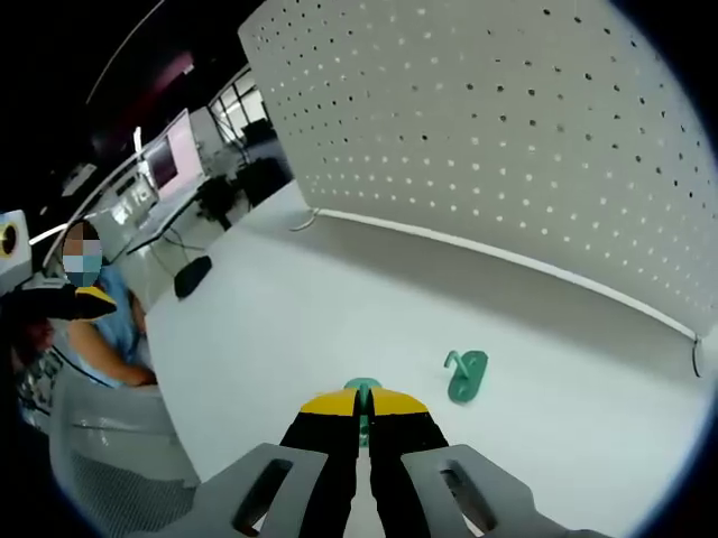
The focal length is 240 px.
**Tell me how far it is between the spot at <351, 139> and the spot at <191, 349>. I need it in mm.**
It comes to 347 mm.

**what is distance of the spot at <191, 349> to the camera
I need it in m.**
It's 0.257 m away.

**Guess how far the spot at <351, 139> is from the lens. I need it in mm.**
Its depth is about 248 mm.

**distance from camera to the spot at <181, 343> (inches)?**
That's 10.6 in.

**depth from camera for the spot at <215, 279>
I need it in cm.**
About 35.6 cm from the camera.

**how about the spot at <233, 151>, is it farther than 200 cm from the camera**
Yes

